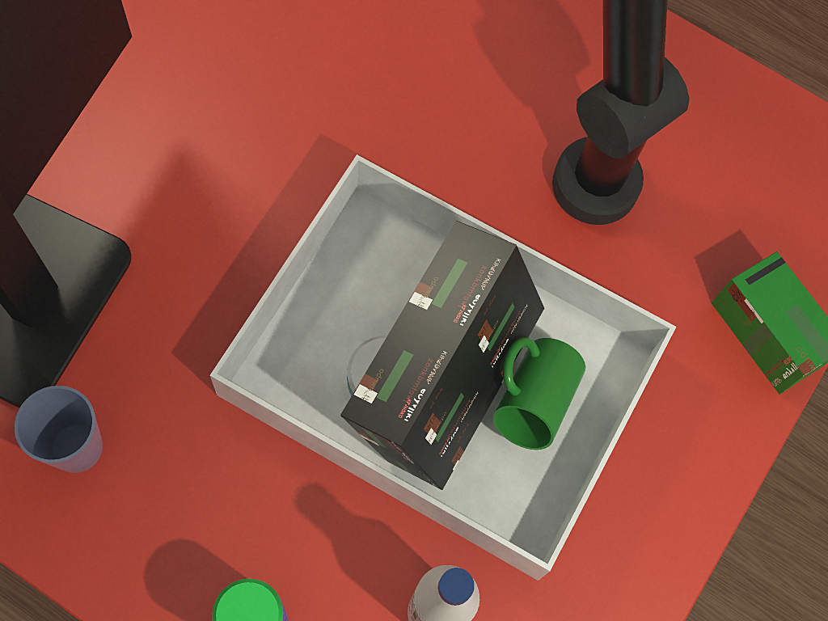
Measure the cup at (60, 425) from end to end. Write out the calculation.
Actual size ≈ 8.9 cm
Edge pixels: (19, 410), (102, 442)
Size in the image = √((102 - 19)² + (442 - 410)²) = 89 px
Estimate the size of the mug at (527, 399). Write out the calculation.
Actual size ≈ 11.9 cm
Edge pixels: (509, 440), (556, 339)
Size in the image = √((556 - 509)² + (440 - 339)²) = 111 px
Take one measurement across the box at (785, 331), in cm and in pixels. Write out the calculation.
Actual size ≈ 13.1 cm
Edge pixels: (741, 272), (815, 371)
Size in the image = √((815 - 741)² + (371 - 272)²) = 124 px
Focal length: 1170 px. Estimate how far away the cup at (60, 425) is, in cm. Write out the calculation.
Depth = focal length × actual size / size in the image = 1170 × 8.9 / 89 = 117.0 cm
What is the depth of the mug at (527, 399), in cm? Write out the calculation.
Depth = focal length × actual size / size in the image = 1170 × 11.9 / 111 = 125.4 cm
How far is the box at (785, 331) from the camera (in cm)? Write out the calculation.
Depth = focal length × actual size / size in the image = 1170 × 13.1 / 124 = 123.6 cm
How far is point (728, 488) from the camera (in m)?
1.283
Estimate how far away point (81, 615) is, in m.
1.198
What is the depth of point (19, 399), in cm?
126.1
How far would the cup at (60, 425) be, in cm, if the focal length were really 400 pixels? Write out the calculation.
Depth = focal length × actual size / size in the image = 400 × 8.9 / 89 = 40.0 cm
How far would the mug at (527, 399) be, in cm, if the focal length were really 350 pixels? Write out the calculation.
Depth = focal length × actual size / size in the image = 350 × 11.9 / 111 = 37.5 cm
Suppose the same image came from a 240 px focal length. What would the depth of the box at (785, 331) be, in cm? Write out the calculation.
Depth = focal length × actual size / size in the image = 240 × 13.1 / 124 = 25.4 cm
